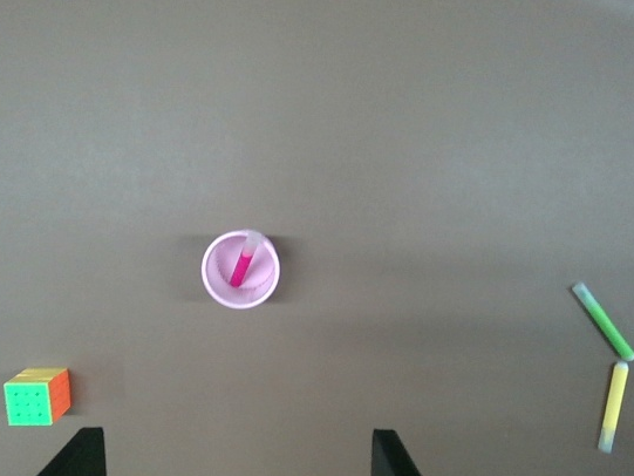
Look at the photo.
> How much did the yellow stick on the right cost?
I can't tell its price from the photo.
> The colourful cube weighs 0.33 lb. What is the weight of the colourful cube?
The colourful cube weighs 0.33 lb.
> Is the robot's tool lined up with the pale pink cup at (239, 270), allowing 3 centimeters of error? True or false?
False
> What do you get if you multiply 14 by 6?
Multiplying 14 by 6 gives 84.
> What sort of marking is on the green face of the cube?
Small dark dots
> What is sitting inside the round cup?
A pink stick with a pale end
